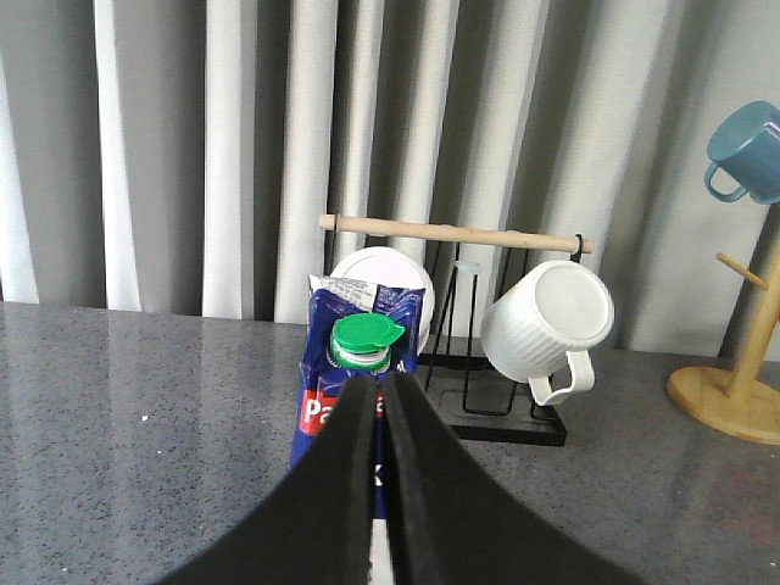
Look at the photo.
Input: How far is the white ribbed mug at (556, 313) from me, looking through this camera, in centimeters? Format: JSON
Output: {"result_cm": 46.9}
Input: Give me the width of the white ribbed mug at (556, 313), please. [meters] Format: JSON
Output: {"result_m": 0.115}
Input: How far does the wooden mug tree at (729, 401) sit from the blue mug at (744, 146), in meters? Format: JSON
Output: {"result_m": 0.267}
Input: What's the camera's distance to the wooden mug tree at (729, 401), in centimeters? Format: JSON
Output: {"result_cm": 62.7}
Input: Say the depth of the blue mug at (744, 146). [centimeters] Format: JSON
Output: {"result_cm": 53.2}
